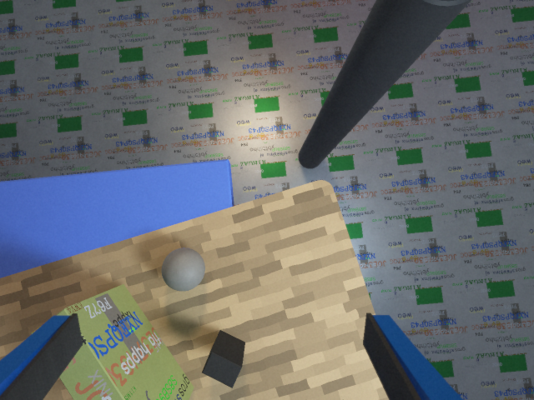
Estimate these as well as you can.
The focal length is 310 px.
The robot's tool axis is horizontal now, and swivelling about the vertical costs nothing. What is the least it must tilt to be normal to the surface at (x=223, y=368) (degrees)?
90°.

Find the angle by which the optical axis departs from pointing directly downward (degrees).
5°.

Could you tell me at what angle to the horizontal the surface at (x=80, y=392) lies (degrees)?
0°.

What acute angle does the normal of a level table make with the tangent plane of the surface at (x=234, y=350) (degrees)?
0°.

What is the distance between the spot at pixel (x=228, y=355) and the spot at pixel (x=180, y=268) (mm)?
82 mm.

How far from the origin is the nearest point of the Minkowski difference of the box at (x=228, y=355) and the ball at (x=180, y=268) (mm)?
49 mm.

